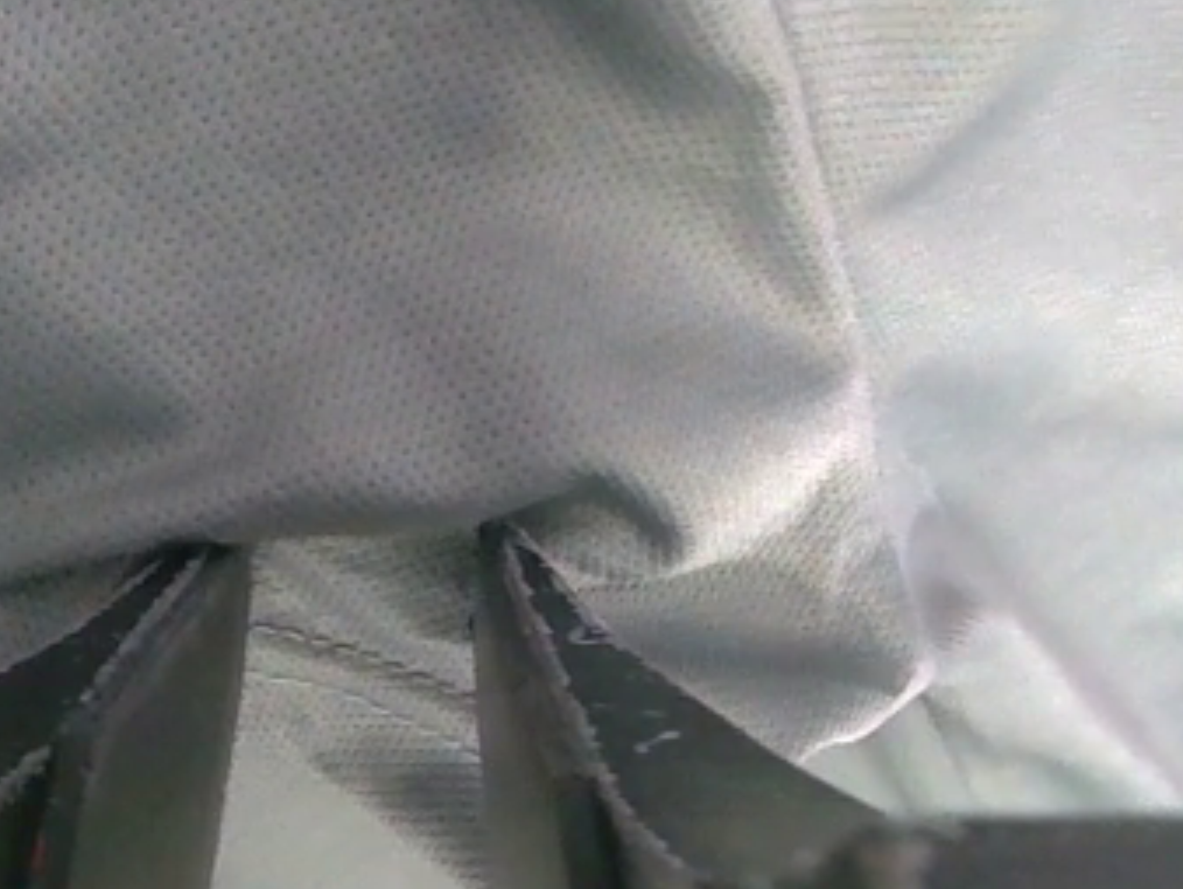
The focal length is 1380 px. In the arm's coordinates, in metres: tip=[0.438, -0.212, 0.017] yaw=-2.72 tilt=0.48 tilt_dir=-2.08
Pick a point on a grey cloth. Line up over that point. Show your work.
Grey cloth: pixel (1, 64)
Where the gripper would land: (342, 535)
Error right in the picture: about -0.027 m
Error up in the picture: about 0.056 m
Picture right, in the arm's axes = (cos(yaw), sin(yaw)) = (cos(-2.72), sin(-2.72)) = (-0.912, -0.409)
Picture up, in the arm's axes = (-sin(yaw), cos(yaw)) = (0.409, -0.912)
Move = error right * picture right + error up * picture up = -0.027 * (-0.912, -0.409) + 0.056 * (0.409, -0.912) = (0.048, -0.040) m
Target = tip + move = (0.438, -0.212) + (0.048, -0.040) = (0.486, -0.252) m
Distance to move = sqrt(0.048^2 + (-0.040)^2) = 0.062 m
Lined up already (within 0.02 m)? 0.062 >= 0.02, so no
